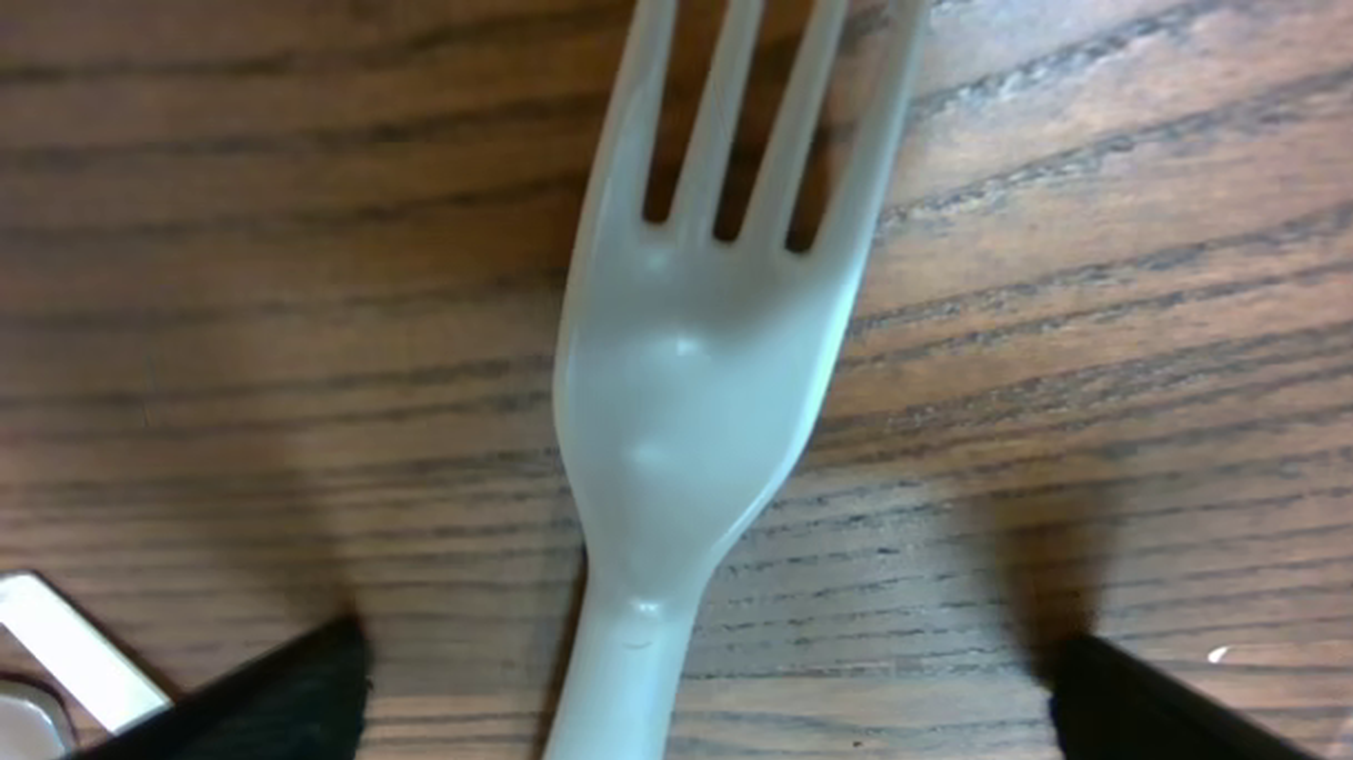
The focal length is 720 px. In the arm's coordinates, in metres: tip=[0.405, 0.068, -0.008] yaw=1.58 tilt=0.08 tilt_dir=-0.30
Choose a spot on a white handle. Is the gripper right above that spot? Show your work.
White handle: pixel (634, 634)
Going straight down, the gripper lands at: (706, 657)
Offset right in the picture: about -0.009 m
Offset up in the picture: about 0.005 m
Picture right, in the arm's axes = (cos(yaw), sin(yaw)) = (cos(1.58), sin(1.58)) = (-0.009, 1.000)
Picture up, in the arm's axes = (-sin(yaw), cos(yaw)) = (-1.000, -0.009)
Move = offset right * picture right + offset up * picture up = -0.009 * (-0.009, 1.000) + 0.005 * (-1.000, -0.009) = (-0.005, -0.009) m
New position = tip + move = (0.405, 0.068) + (-0.005, -0.009) = (0.400, 0.059) m
Distance to move = sqrt((-0.005)^2 + (-0.009)^2) = 0.010 m
Lined up (within 0.02 m)? 0.010 < 0.02, so yes
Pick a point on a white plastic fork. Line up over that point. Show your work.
White plastic fork: pixel (703, 318)
Going straight down, the gripper lands at: (706, 657)
Offset right in the picture: about -0.001 m
Offset up in the picture: about 0.049 m
Picture right, in the arm's axes = (cos(yaw), sin(yaw)) = (cos(1.58), sin(1.58)) = (-0.009, 1.000)
Picture up, in the arm's axes = (-sin(yaw), cos(yaw)) = (-1.000, -0.009)
Move = offset right * picture right + offset up * picture up = -0.001 * (-0.009, 1.000) + 0.049 * (-1.000, -0.009) = (-0.049, -0.001) m
New position = tip + move = (0.405, 0.068) + (-0.049, -0.001) = (0.356, 0.067) m
Distance to move = sqrt((-0.049)^2 + (-0.001)^2) = 0.049 m
Lined up already (within 0.02 m)? 0.049 >= 0.02, so no
